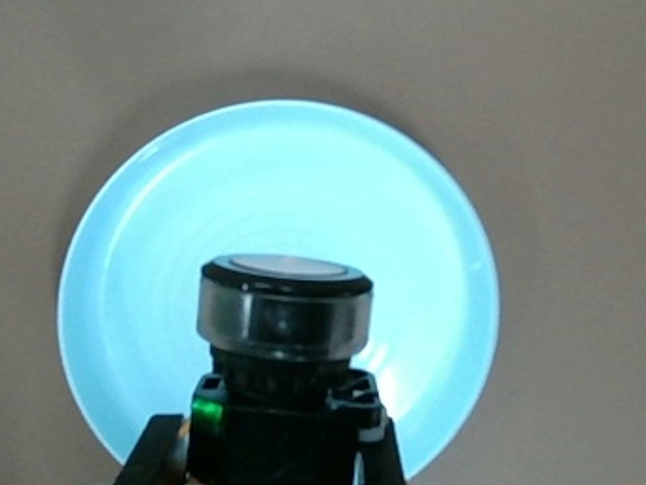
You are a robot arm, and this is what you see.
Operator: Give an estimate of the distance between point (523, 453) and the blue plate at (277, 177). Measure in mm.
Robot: 179 millimetres.
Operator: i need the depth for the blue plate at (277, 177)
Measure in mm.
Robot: 310 millimetres.
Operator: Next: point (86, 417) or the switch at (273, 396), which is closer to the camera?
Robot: The switch at (273, 396).
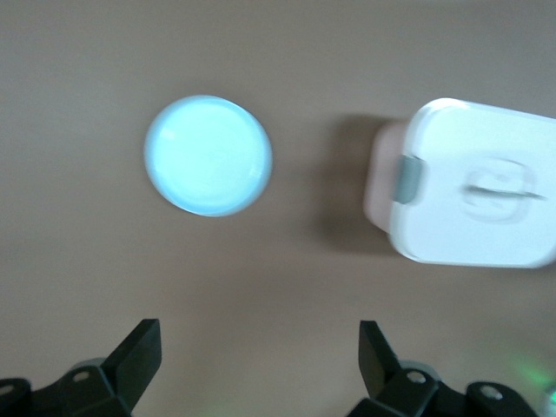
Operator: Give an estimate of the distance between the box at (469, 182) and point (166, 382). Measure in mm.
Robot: 618 millimetres.
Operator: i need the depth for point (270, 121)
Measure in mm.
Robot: 560 millimetres.
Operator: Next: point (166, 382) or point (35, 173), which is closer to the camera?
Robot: Point (35, 173).
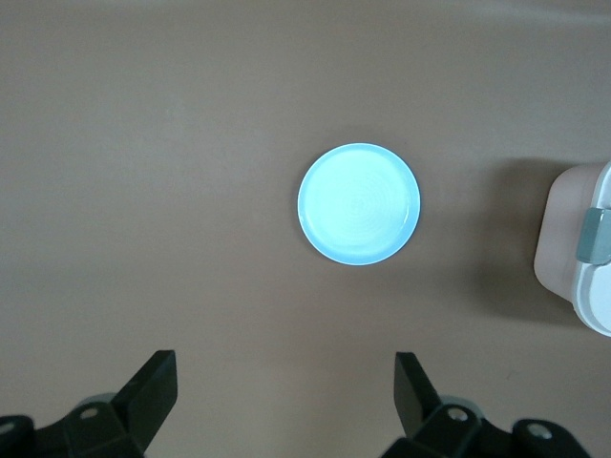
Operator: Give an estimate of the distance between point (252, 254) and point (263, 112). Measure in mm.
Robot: 222 millimetres.
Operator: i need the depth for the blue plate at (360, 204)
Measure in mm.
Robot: 575 millimetres.
